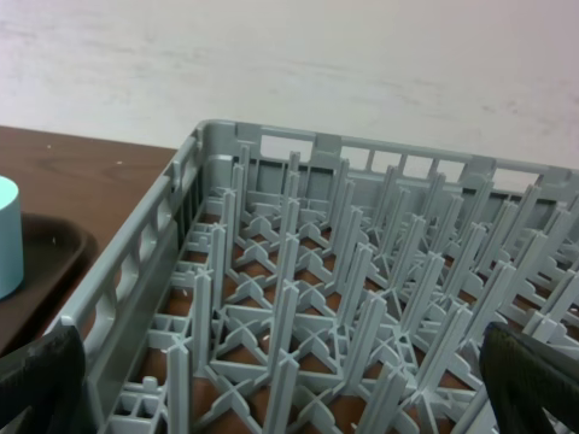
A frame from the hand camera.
Query: Is the distance from the camera to pixel (x=420, y=322) greater than the distance to pixel (x=263, y=234)?
Result: no
Query: Compute the depth of pixel (x=497, y=244) in camera coordinates. Give it in centimetres.
Result: ~42 cm
Query: I'm trying to figure out if pixel (x=272, y=157) or pixel (x=228, y=263) is closer to the camera. Which?
Result: pixel (x=228, y=263)
Query: What's the camera depth reading for pixel (x=86, y=215), in centimetres?
Result: ~43 cm
Query: Estimate how far pixel (x=420, y=322) lies from pixel (x=228, y=263) in the physical scene. Give it in centimetres.
Result: ~17 cm
Query: the camera and pixel (x=339, y=36) less than 99 cm apart?
Result: yes
Query: How long would a straight line from pixel (x=263, y=234) to pixel (x=86, y=215) be, in centimetres?
Result: ~20 cm
Query: Based on this photo, what's the distance between pixel (x=339, y=36) and pixel (x=497, y=244), in centimetres?
Result: ~33 cm
